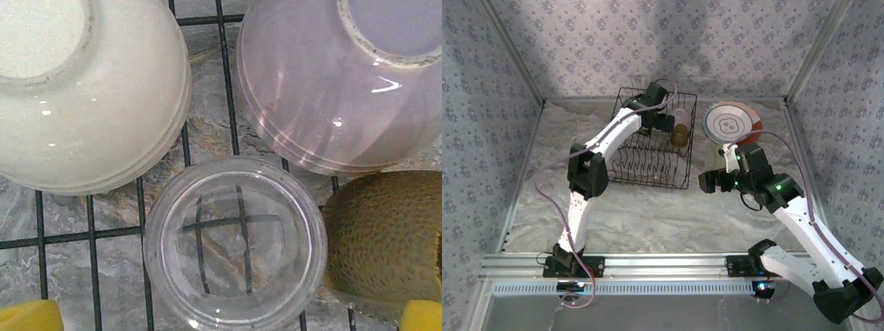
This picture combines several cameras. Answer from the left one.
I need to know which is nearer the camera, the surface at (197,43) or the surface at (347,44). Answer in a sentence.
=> That would be the surface at (347,44).
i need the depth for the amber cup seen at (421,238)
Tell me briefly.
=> 11.9 centimeters or so.
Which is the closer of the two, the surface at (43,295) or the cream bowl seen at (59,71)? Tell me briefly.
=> the cream bowl seen at (59,71)
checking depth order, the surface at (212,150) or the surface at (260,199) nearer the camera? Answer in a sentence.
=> The surface at (260,199) is closer to the camera.
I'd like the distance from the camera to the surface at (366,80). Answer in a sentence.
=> The camera is 13.9 centimeters from the surface at (366,80).
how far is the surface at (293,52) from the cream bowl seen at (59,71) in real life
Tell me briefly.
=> Somewhere around 8.7 centimeters.
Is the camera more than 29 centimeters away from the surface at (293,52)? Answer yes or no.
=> no
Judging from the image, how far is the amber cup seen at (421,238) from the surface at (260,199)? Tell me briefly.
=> Straight line: 5.5 centimeters.
